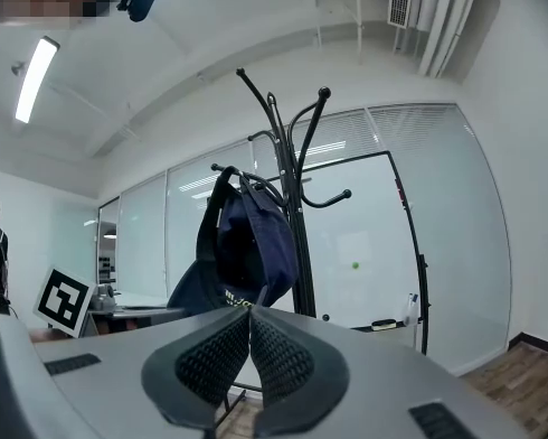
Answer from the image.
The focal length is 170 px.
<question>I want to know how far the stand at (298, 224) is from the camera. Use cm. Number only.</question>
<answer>36.3</answer>
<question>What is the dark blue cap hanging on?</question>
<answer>The cap is hanging on a black coat rack with curved hooks.</answer>
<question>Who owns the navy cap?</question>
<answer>The photo can't tell me who the cap belongs to.</answer>
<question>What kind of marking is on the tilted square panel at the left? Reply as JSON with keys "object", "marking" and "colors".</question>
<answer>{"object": "square panel", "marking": "blocky fiducial-style marker pattern", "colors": ["black", "white"]}</answer>
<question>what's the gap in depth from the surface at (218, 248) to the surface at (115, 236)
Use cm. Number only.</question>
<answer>180.4</answer>
